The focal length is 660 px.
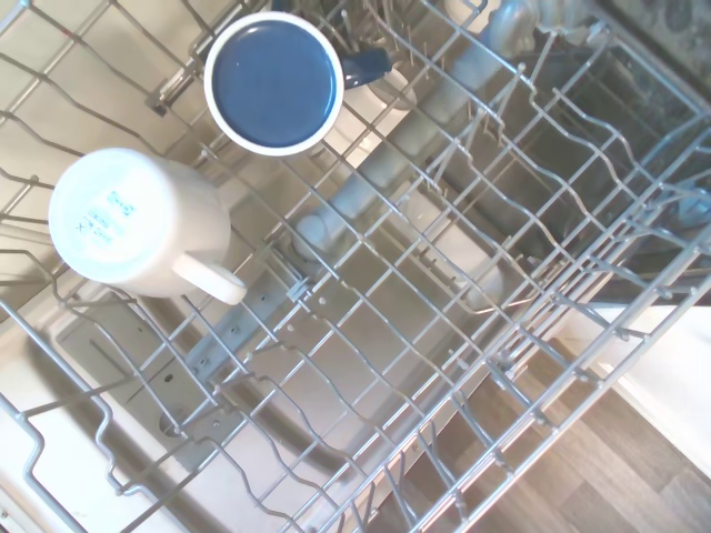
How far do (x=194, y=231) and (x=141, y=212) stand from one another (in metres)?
0.04

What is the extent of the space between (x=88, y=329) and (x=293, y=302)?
314mm

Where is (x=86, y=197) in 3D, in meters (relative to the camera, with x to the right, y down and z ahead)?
(-0.176, -0.046, 0.424)

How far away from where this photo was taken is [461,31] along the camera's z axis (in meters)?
0.48

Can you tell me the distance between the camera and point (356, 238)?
1.677ft

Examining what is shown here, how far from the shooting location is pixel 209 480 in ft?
2.33

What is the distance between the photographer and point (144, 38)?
0.50 meters

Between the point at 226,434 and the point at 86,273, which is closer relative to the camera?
the point at 86,273

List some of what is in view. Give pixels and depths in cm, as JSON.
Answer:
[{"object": "small white mug", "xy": [138, 222], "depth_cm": 41.9}, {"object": "dark navy mug", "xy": [273, 84], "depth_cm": 41.0}]

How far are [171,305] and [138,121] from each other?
237 mm

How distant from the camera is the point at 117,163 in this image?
421 mm

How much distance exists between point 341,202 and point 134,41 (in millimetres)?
194

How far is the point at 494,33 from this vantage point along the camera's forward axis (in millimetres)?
466

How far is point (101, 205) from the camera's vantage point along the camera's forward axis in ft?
1.39

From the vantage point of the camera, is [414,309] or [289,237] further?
[414,309]

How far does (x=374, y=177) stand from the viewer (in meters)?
0.49

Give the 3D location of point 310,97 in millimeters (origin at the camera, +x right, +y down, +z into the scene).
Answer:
(-34, -107, 411)
